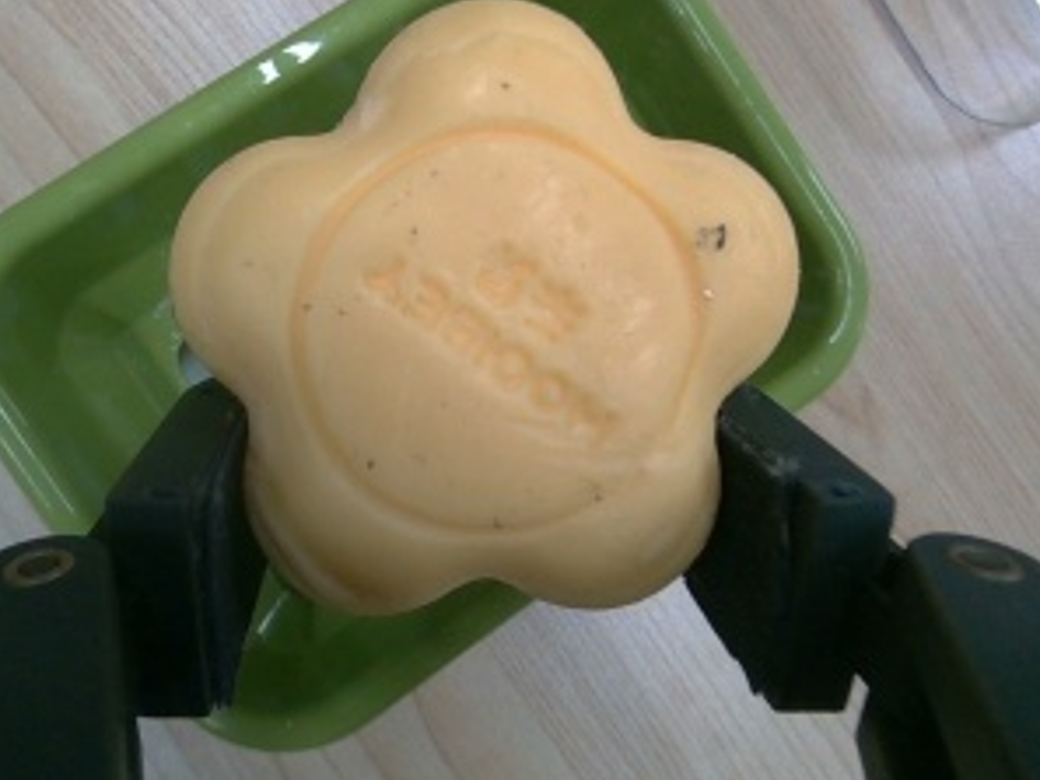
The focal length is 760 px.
Left/right direction to push the green dish at 61,334 to the flower-shaped orange soap bar: right.
the green dish at 61,334 is the destination; in depth from the camera, the flower-shaped orange soap bar goes farther
